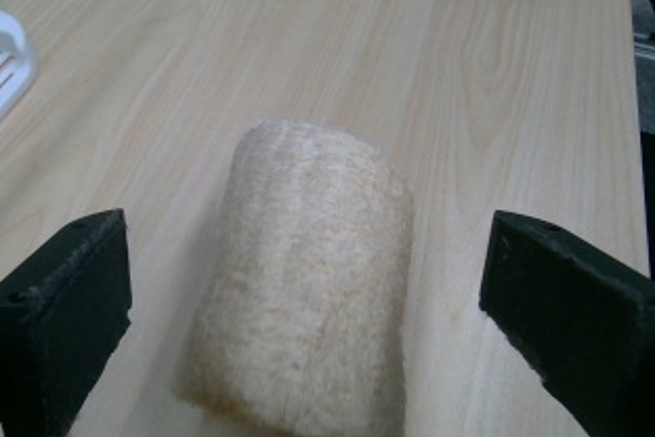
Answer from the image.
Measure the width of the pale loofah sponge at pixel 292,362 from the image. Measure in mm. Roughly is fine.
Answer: 49
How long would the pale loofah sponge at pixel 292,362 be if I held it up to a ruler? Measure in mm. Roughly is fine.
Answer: 77
